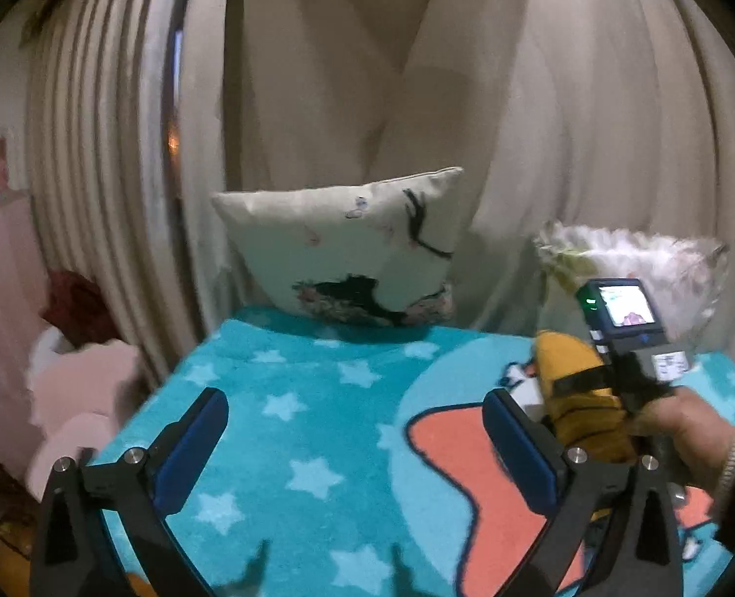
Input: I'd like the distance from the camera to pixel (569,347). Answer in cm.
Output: roughly 36.6 centimetres
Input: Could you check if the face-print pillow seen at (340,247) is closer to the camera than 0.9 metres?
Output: yes
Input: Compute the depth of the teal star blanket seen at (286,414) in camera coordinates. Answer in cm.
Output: roughly 34.3 centimetres
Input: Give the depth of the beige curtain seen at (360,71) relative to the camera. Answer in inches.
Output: roughly 14.2 inches
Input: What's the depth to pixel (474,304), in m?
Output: roughly 0.519 metres
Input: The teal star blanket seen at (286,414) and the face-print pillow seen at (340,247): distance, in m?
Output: roughly 0.222 metres
